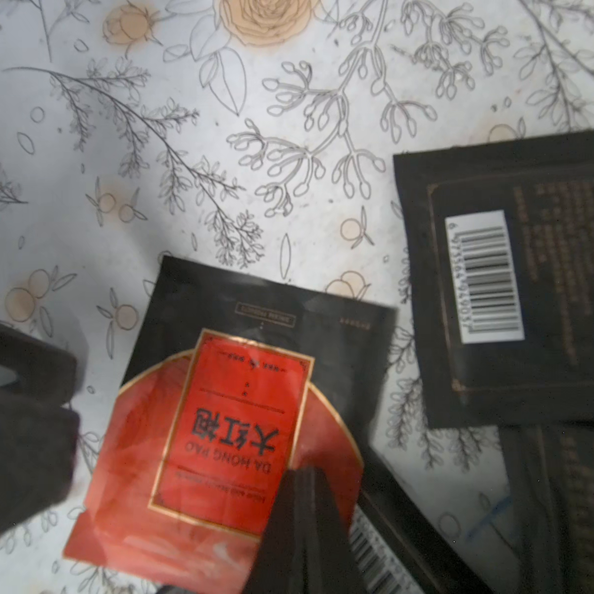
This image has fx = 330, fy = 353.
Q: How much does the barcode at column 477, row 233 measure along its longest side? Roughly is fine.
A: Somewhere around 0.04 metres.
Q: what depth is the barcode at column 477, row 233 at
Roughly is fine.
A: Roughly 0.10 metres.
